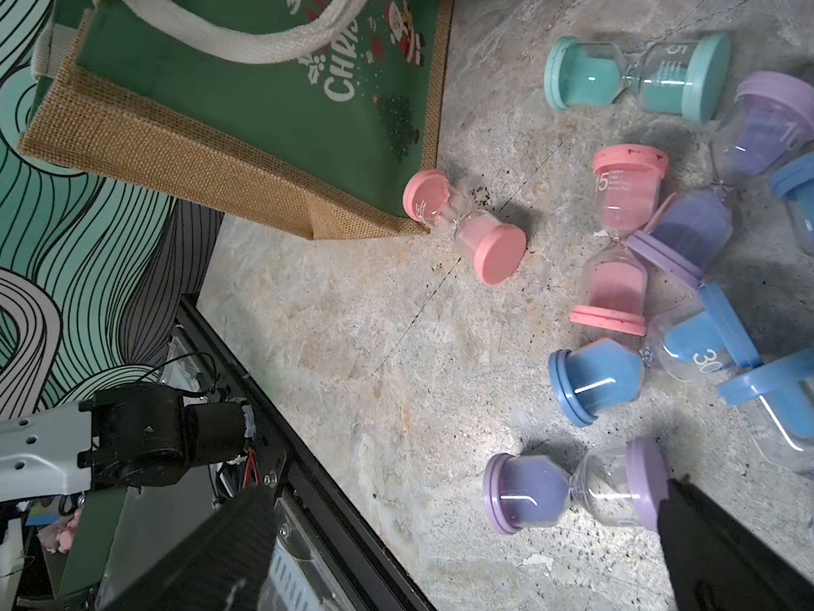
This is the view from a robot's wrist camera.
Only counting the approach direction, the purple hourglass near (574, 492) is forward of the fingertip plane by 10.0 centimetres.
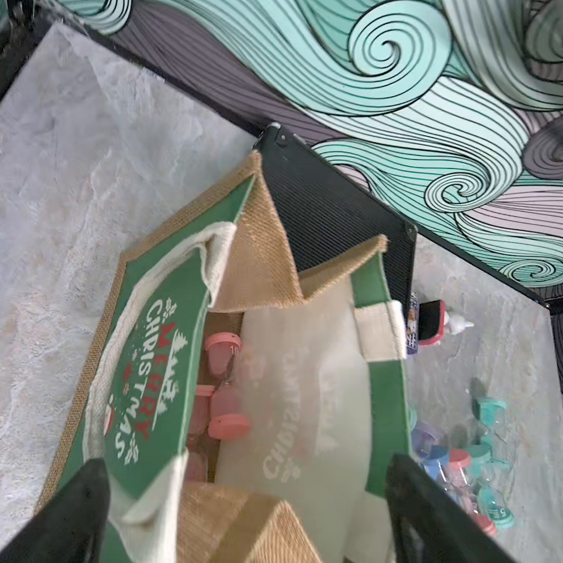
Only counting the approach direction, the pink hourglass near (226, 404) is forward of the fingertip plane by 20.7 centimetres.
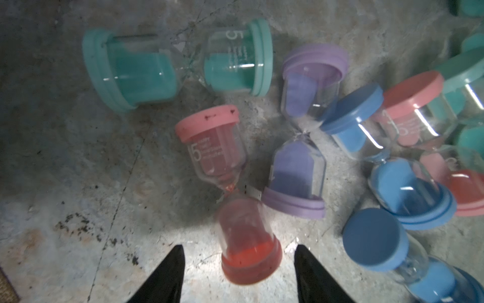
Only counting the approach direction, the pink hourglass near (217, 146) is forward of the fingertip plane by 3.3 centimetres.
